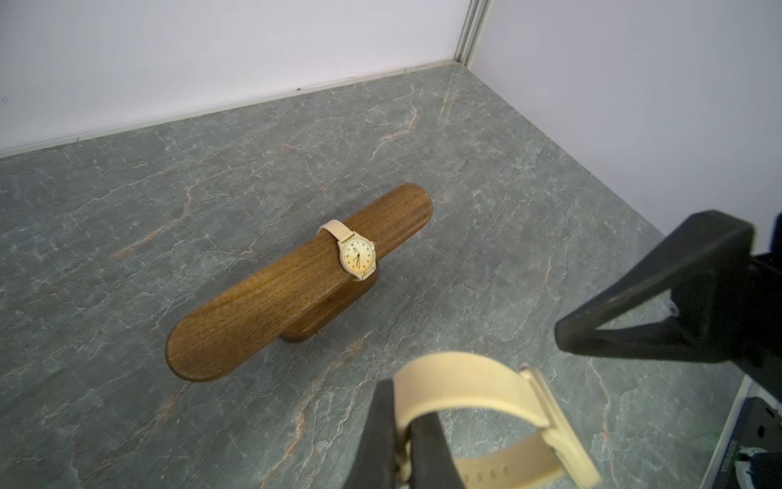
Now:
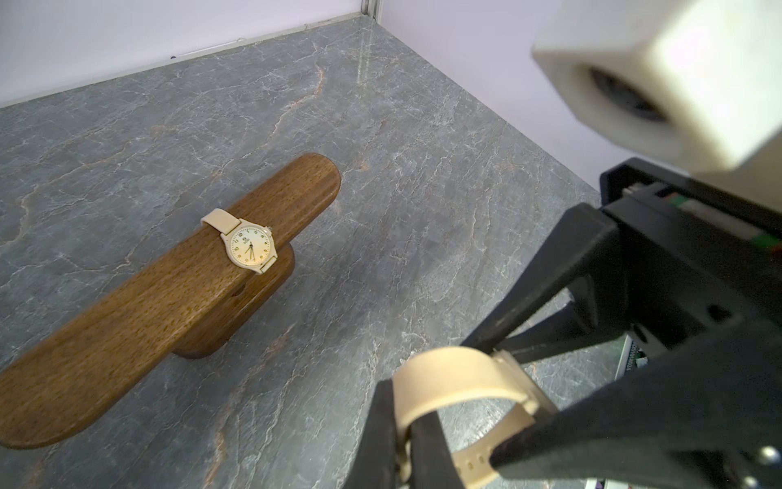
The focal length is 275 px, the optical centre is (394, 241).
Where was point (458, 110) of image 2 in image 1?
[541, 156]
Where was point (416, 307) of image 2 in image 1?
[484, 342]
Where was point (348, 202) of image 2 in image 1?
[428, 229]
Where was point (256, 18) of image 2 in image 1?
[367, 62]
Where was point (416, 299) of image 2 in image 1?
[484, 334]
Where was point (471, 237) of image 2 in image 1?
[545, 284]
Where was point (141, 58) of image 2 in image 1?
[277, 89]
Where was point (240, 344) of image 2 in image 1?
[325, 338]
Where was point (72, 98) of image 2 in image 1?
[228, 116]
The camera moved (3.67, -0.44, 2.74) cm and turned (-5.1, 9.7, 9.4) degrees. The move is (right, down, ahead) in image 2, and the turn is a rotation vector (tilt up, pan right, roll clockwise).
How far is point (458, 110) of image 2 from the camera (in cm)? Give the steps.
Match in image 1: (541, 156)
Lens distortion: small, but non-square pixels can throw off triangulation
Depth: about 51.4 cm
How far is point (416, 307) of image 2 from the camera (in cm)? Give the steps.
Match in image 1: (484, 342)
Lens distortion: small
Without the rotation = (484, 342) rotated by (5.1, -9.7, -9.4) degrees = (445, 300)
Shift in x = 445 - 416 = 29 px
Pixels from centre = 445 - 394 = 51 px
Depth = (focal length * move right - pixels from centre * move ahead) / shift = (275 * 3.67 - 51 * 2.74) / 29 = (1009.25 - 139.74) / 29 = 869.51 / 29 = 30.0 cm
